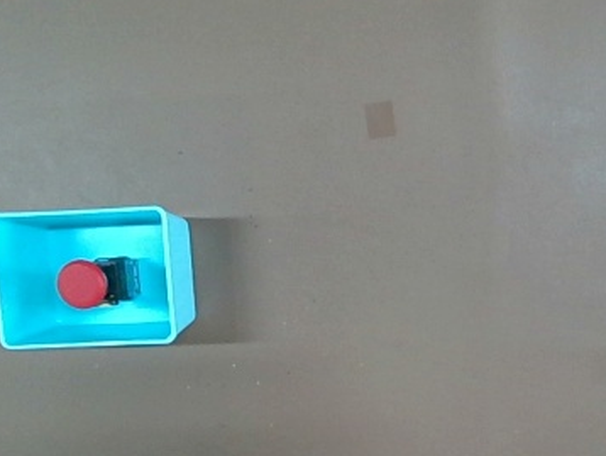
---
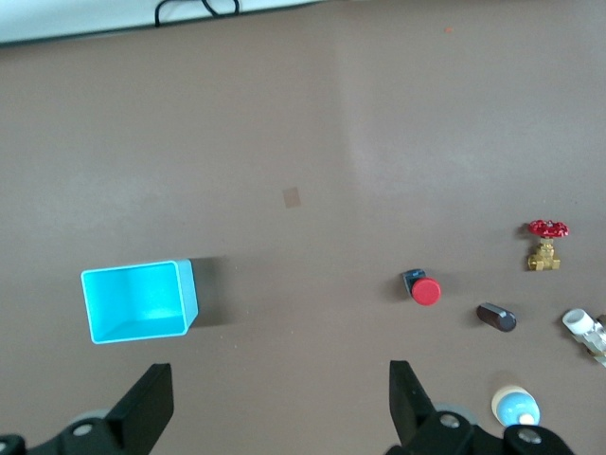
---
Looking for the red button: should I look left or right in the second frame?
right
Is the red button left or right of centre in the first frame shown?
left
